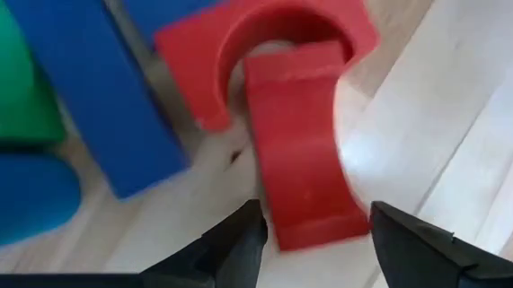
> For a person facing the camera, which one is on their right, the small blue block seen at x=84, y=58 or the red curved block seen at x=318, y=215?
the small blue block
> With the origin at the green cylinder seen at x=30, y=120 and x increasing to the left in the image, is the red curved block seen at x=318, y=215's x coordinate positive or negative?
negative
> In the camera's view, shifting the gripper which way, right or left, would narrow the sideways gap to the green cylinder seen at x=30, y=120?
left
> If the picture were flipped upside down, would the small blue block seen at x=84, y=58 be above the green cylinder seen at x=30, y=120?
no
